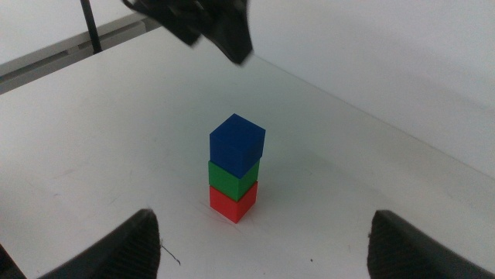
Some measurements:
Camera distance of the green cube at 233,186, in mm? 461
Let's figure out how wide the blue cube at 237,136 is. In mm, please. 70
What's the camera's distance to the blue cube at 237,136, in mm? 428
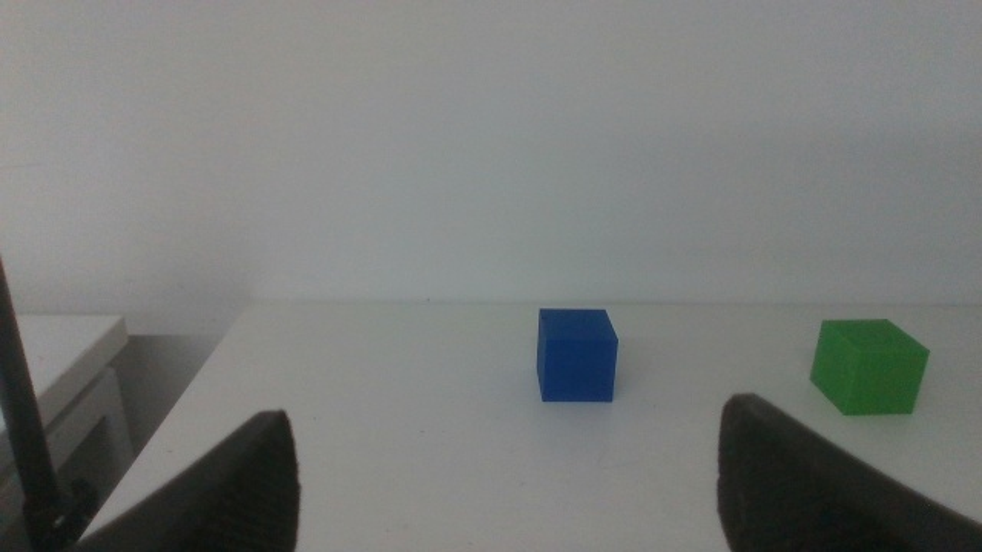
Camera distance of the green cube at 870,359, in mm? 467
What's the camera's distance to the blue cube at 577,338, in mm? 482
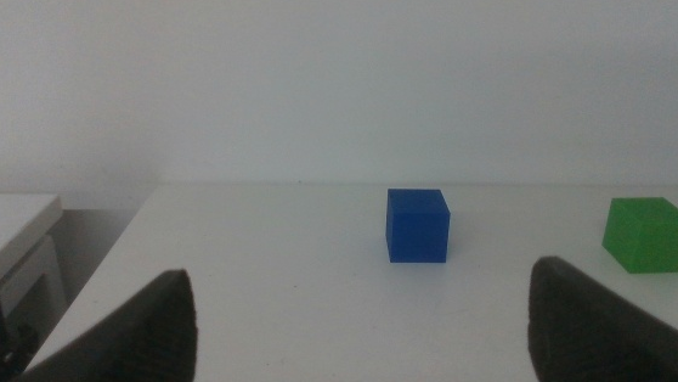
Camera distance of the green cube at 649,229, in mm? 467
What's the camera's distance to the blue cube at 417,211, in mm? 484
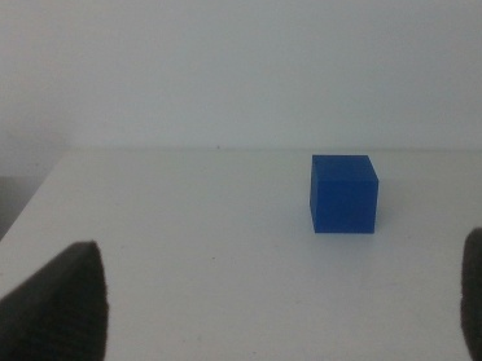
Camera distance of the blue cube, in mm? 486
